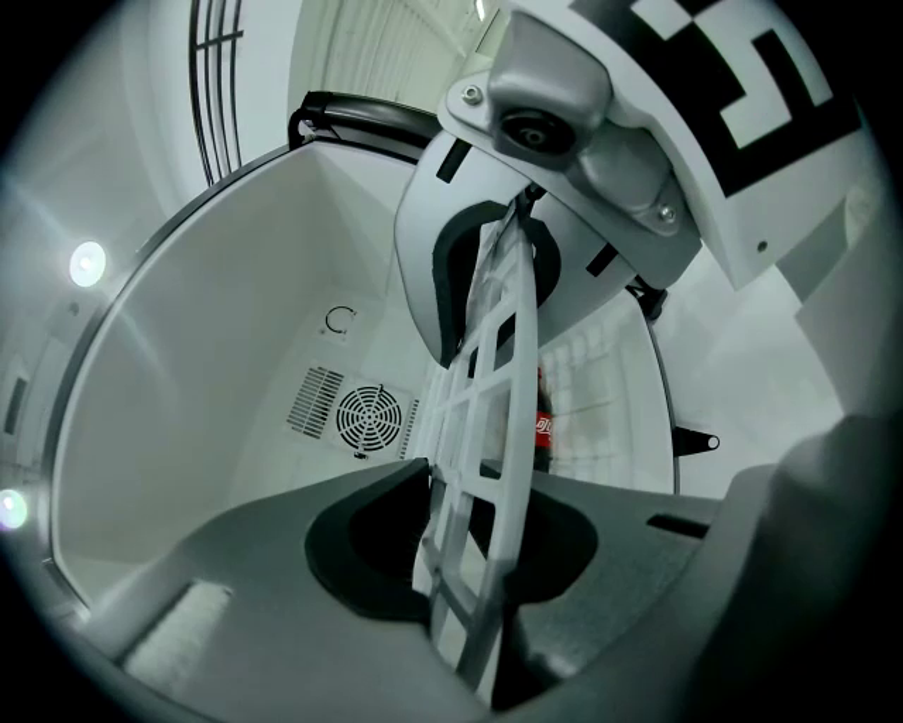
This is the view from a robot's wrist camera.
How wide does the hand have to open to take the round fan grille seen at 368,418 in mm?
81 mm.
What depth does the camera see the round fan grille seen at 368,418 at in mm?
249 mm.
